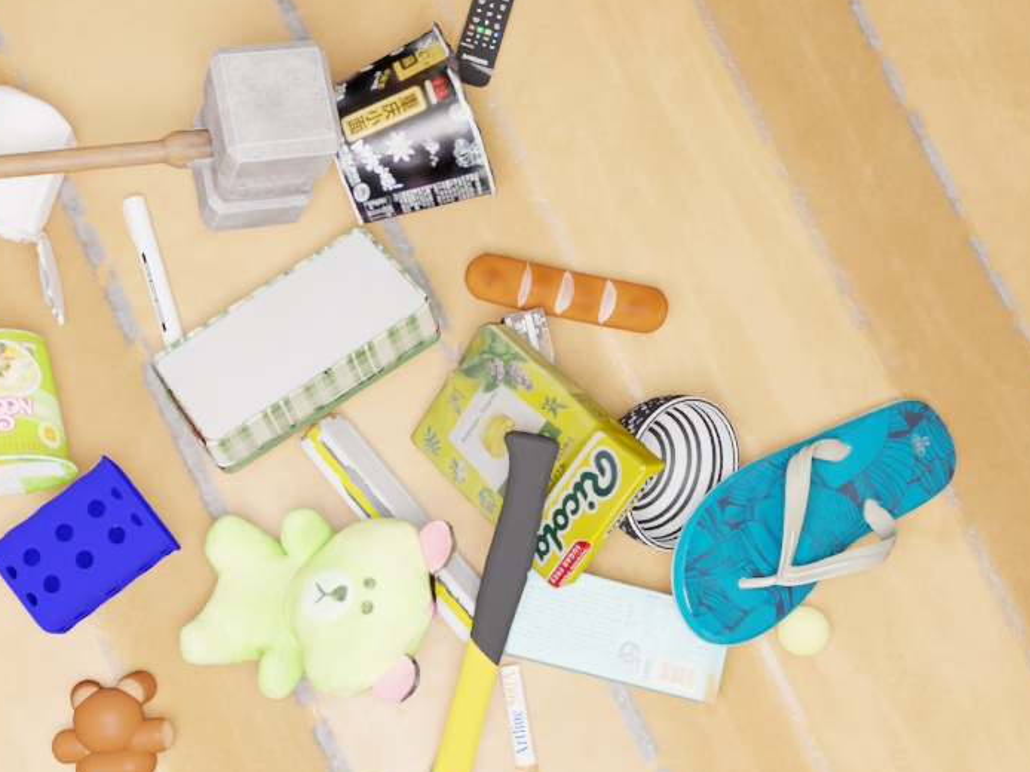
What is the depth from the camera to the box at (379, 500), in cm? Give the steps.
Edge pixels: (315, 422), (473, 612)
Real size parallel to the image plane ≈ 19.1 cm
Size in the image = sqrt((473 - 315)^2 + (612 - 422)^2) = 247 px
Focal length ≈ 1360 px
Distance = focal length * real size / size in the image = 1360 * 19.1 / 247 = 105.2 cm
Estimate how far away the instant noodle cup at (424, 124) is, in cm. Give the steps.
Edge pixels: (434, 24), (491, 194)
Real size parallel to the image plane ≈ 13.9 cm
Size in the image = sqrt((491 - 434)^2 + (194 - 24)^2) = 179 px
Distance = focal length * real size / size in the image = 1360 * 13.9 / 179 = 105.6 cm
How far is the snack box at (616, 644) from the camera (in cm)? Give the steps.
Edge pixels: (518, 607), (725, 657)
Real size parallel to the image plane ≈ 16.7 cm
Size in the image = sqrt((725 - 518)^2 + (657 - 607)^2) = 213 px
Distance = focal length * real size / size in the image = 1360 * 16.7 / 213 = 106.6 cm
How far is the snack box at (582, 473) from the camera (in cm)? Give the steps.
Edge pixels: (447, 377), (617, 527)
Real size parallel to the image plane ≈ 17.1 cm
Size in the image = sqrt((617 - 447)^2 + (527 - 377)^2) = 227 px
Distance = focal length * real size / size in the image = 1360 * 17.1 / 227 = 102.4 cm
